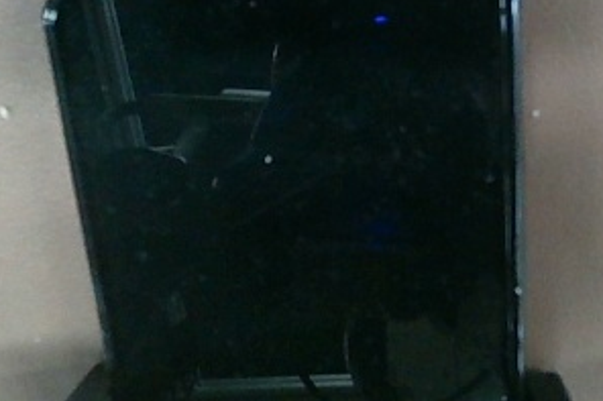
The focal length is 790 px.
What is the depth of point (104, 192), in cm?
12.2
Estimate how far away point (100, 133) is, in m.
0.119
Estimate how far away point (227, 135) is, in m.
0.119
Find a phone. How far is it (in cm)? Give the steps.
Position in the image: (292, 131)
Opposite edges: (94, 279), (518, 273)
Size in the image = √((518 - 94)² + (279 - 273)²) = 424 px
Physical size ≈ 6.8 cm
Distance from the camera = focal length · physical size / size in the image = 790 · 6.8 / 424 = 12.7 cm
